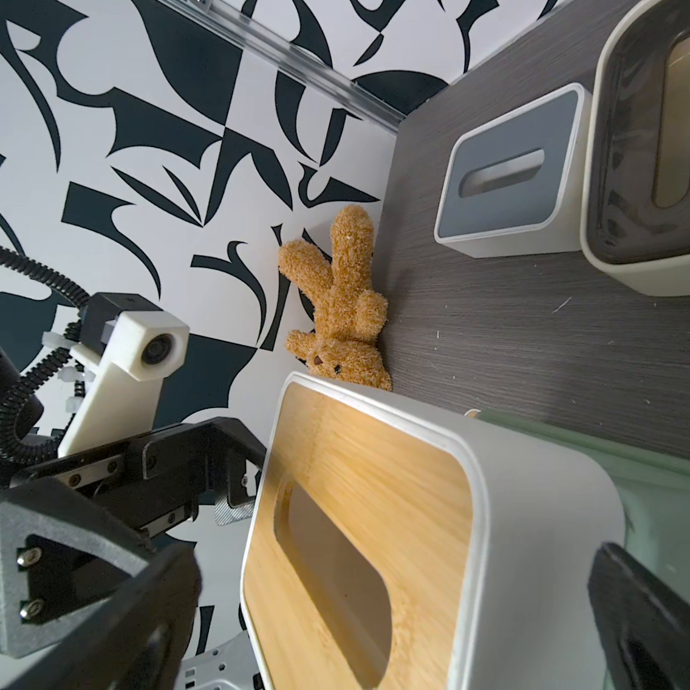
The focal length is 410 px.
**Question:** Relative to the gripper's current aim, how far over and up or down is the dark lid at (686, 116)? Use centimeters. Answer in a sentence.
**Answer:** Correction is 18.2 centimeters to the right and 8.5 centimeters up.

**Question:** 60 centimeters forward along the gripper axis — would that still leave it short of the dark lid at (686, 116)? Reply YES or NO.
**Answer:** NO

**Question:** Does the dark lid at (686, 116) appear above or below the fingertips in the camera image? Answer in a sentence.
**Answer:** In the camera image, the dark lid at (686, 116) is above the fingertips.

